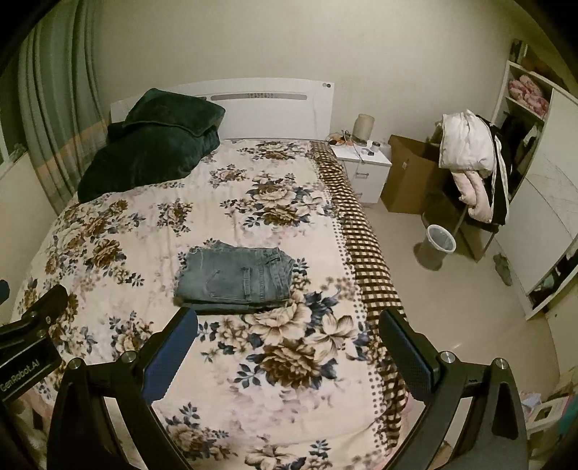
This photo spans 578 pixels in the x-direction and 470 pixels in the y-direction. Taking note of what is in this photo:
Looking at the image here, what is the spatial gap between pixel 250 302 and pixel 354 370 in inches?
13.72

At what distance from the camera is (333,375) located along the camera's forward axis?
0.511 m

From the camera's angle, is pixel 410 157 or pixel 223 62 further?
pixel 410 157

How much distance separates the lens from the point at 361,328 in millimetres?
605

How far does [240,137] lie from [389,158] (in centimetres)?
126.3

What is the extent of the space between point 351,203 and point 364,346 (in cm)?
67.3

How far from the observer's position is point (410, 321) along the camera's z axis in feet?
3.802

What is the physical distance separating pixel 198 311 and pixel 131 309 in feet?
0.805

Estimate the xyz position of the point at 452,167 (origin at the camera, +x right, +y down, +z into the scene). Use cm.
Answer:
(117.7, -54.9, 118.6)

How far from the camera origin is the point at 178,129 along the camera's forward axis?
107.6 centimetres

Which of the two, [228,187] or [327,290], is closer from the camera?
[327,290]

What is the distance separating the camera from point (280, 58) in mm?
1158

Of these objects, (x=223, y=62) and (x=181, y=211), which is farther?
(x=223, y=62)

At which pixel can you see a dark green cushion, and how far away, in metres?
(152,145), 0.984 metres

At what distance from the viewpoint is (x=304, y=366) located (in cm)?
52.8

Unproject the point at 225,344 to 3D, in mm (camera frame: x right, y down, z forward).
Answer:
(-171, 274, 552)

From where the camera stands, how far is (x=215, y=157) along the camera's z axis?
1264 millimetres

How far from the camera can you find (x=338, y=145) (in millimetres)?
1583
